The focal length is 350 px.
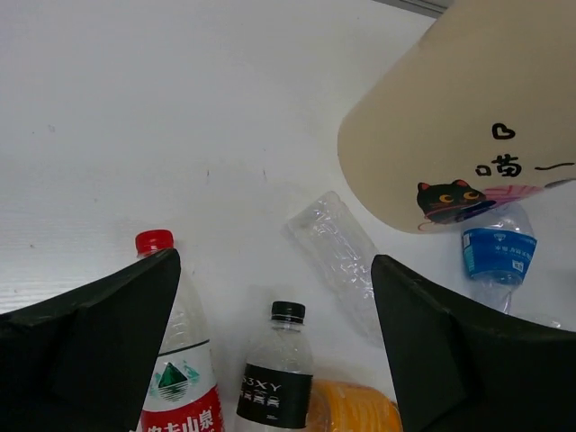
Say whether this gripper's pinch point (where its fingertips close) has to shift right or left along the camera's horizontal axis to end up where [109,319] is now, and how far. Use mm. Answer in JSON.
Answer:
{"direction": "left", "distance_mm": 41}

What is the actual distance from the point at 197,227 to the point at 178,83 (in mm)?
171

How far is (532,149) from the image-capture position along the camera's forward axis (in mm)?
274

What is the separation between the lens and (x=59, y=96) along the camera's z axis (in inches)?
13.80

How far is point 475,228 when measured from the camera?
465mm

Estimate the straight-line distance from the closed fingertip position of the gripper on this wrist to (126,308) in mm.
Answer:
63

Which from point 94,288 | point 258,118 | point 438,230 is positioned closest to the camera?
point 94,288

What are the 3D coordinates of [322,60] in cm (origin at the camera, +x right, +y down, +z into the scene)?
(4.8, -21.8, 48.4)

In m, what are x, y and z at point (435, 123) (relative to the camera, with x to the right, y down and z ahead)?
(0.134, -0.087, 0.320)

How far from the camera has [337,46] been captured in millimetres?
502

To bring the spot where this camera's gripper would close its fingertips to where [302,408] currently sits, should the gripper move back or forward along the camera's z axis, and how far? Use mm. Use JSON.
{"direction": "forward", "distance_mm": 142}

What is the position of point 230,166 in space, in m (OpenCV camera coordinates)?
(-0.063, -0.058, 0.392)

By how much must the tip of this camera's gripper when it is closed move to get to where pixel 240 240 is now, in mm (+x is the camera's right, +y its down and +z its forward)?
(-44, 6, 222)

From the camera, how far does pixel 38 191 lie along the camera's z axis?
320 mm

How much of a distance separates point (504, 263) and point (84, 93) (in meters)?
0.508

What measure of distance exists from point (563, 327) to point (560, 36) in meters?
0.452

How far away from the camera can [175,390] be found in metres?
0.259

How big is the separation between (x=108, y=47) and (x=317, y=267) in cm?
33.4

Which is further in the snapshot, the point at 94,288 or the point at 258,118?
the point at 258,118

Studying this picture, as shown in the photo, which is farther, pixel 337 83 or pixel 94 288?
pixel 337 83

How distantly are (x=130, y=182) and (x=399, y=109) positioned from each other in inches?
10.84

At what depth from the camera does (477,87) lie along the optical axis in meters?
0.276

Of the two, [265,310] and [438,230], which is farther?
[438,230]

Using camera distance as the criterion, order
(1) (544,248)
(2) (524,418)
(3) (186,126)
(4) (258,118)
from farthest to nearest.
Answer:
(1) (544,248), (4) (258,118), (3) (186,126), (2) (524,418)

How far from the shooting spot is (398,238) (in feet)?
1.462

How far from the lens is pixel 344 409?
30.0 centimetres

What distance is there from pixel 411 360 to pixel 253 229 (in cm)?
29.0
